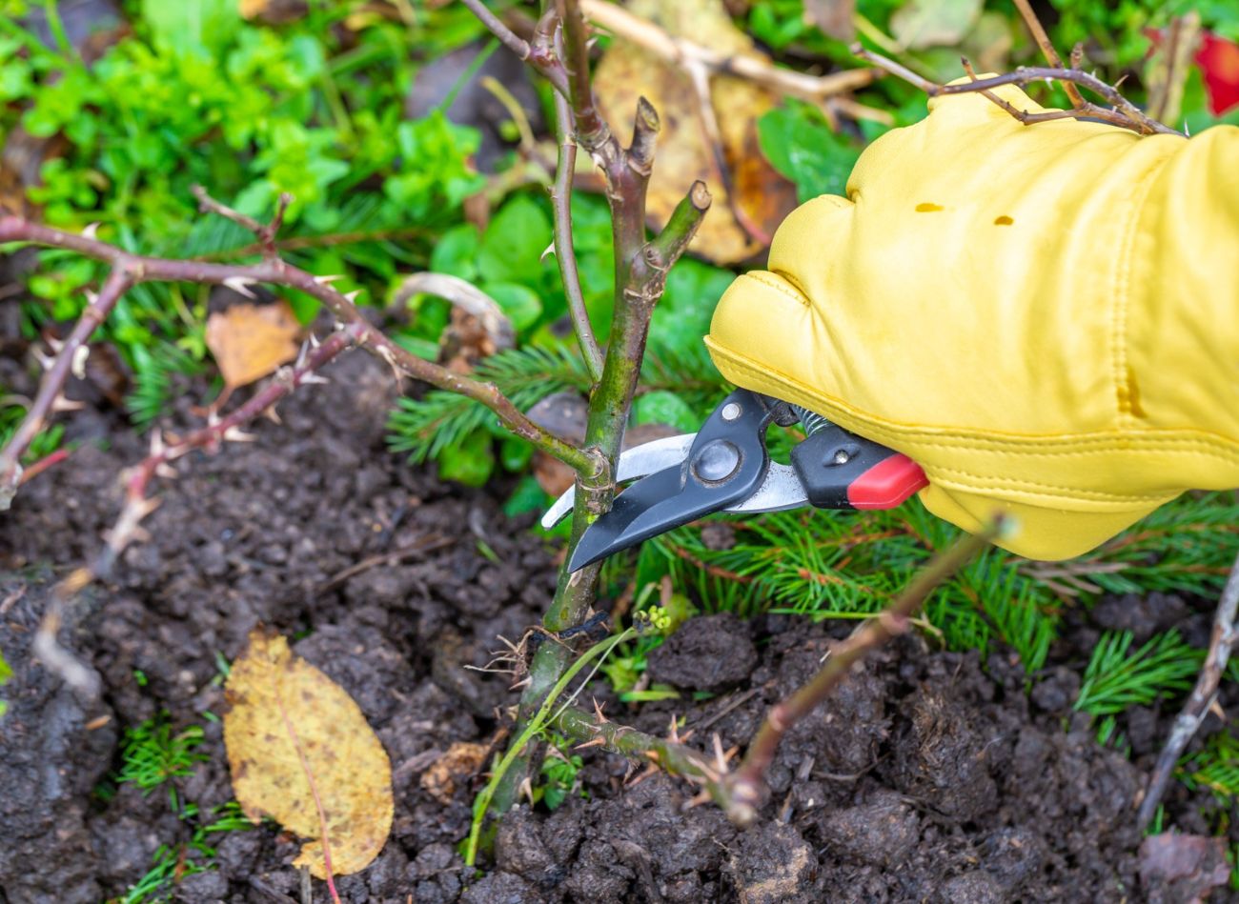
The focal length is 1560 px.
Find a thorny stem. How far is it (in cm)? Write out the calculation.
Pixel: (144, 503)
Edge pixels: (36, 655), (352, 325)
Apparent span = √((352 − 36)² + (655 − 325)²) = 457 px
Real span ≈ 11.4 cm
Distance from the camera = focal length × real span ÷ apparent span = 1560 × 11.4 ÷ 457 = 38.9 cm
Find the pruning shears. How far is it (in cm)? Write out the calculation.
Pixel: (742, 474)
Edge pixels: (545, 515), (905, 456)
Apparent span = √((905 − 545)² + (515 − 456)²) = 365 px
Real span ≈ 10.6 cm
Distance from the camera = focal length × real span ÷ apparent span = 1560 × 10.6 ÷ 365 = 45.3 cm
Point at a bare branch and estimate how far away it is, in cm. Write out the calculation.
Pixel: (1027, 77)
Edge pixels: (854, 52), (1181, 134)
Apparent span = √((1181 − 854)² + (134 − 52)²) = 337 px
Real span ≈ 9.8 cm
Distance from the camera = focal length × real span ÷ apparent span = 1560 × 9.8 ÷ 337 = 45.4 cm
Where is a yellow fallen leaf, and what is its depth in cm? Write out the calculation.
Pixel: (305, 756)
Edge pixels: (251, 632), (364, 866)
Apparent span = √((364 − 251)² + (866 − 632)²) = 260 px
Real span ≈ 8.7 cm
Distance from the camera = focal length × real span ÷ apparent span = 1560 × 8.7 ÷ 260 = 52.2 cm
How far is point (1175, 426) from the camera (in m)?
0.403
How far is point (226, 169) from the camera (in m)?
0.680
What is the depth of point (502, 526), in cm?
61.2
